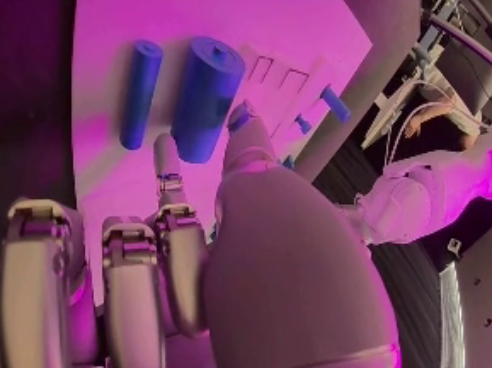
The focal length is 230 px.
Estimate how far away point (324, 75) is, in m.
0.244
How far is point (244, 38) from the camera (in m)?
0.142
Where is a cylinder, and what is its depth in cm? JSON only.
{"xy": [211, 75], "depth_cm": 10.7}
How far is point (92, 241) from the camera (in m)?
0.181
